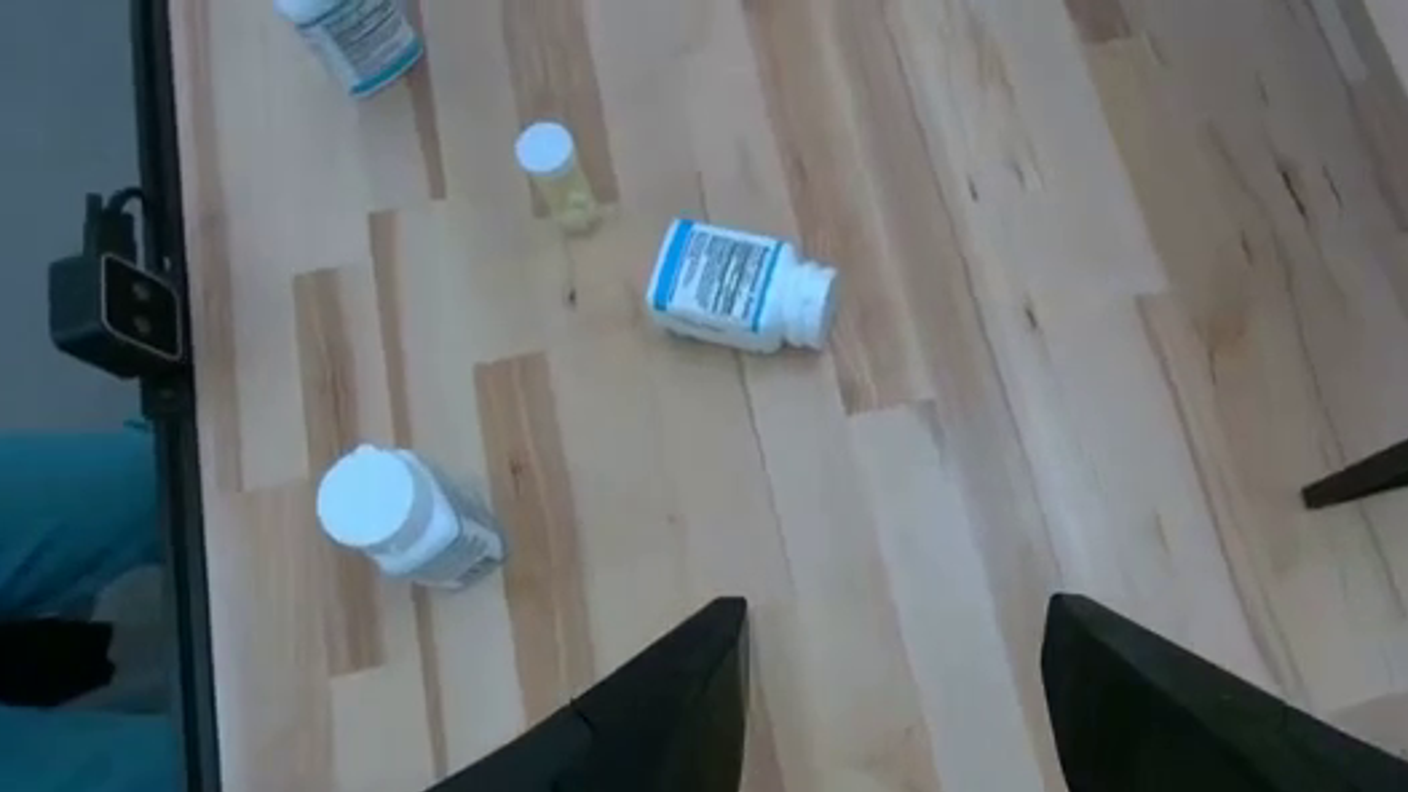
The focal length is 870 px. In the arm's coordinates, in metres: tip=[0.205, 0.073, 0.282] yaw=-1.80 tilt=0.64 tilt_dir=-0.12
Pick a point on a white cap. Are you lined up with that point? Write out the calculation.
White cap: pixel (365, 499)
Going straight down, the gripper lands at: (901, 707)
Gap right in the image: about -0.207 m
Gap up in the image: about 0.076 m
Image right, in the arm's axes = (cos(yaw), sin(yaw)) = (cos(-1.80), sin(-1.80)) = (-0.227, -0.974)
Image up, in the arm's axes = (-sin(yaw), cos(yaw)) = (0.974, -0.227)
Move = gap right * image right + gap up * image up = -0.207 * (-0.227, -0.974) + 0.076 * (0.974, -0.227) = (0.121, 0.184) m
Target = tip + move = (0.205, 0.073) + (0.121, 0.184) = (0.326, 0.257) m
Length of the move = sqrt(0.121^2 + 0.184^2) = 0.220 m
Lined up (within 0.02 m)? 0.220 >= 0.02, so no
